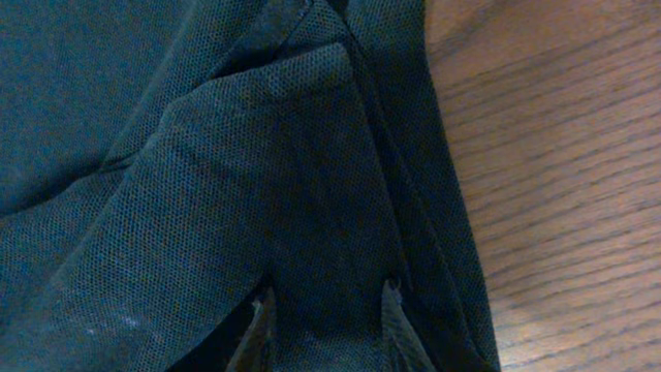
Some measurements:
Sighting down the gripper, is the fabric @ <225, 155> within 2 cm of that line?
Options: No | Yes
Answer: No
Let me know the depth of the fabric.
Options: 5 cm | 2 cm | 9 cm | 19 cm
Answer: 9 cm
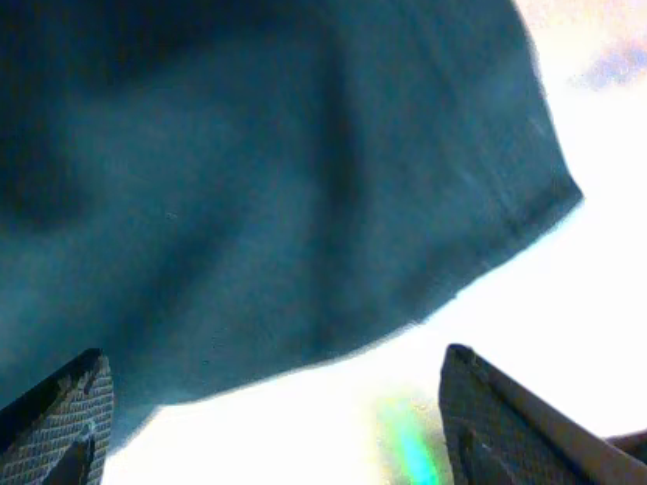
Let me know the depth of the black cloth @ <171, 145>.
Options: 6 cm | 11 cm
Answer: 11 cm
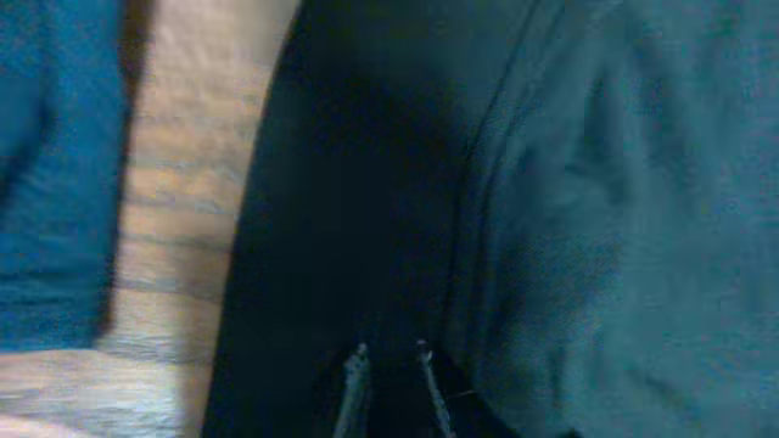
Let me know the depth of the fabric @ <61, 84>.
Options: 4 cm | 9 cm | 1 cm | 2 cm
Answer: 9 cm
